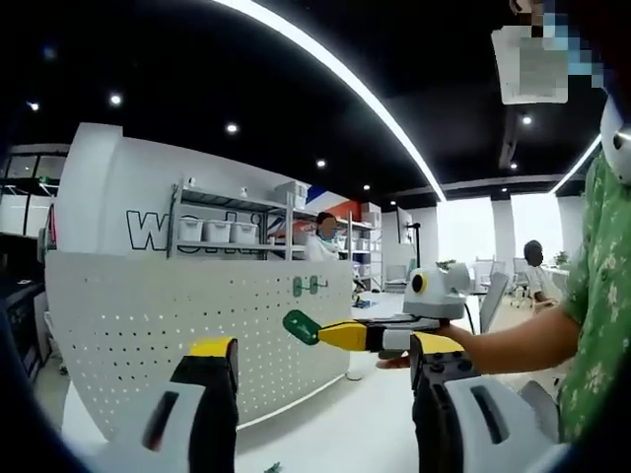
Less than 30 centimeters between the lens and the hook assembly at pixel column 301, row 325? yes
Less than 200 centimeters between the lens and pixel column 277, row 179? no
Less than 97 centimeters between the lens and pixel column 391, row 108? no
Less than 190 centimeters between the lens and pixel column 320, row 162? no
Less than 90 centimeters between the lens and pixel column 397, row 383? yes
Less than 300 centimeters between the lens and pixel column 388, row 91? yes
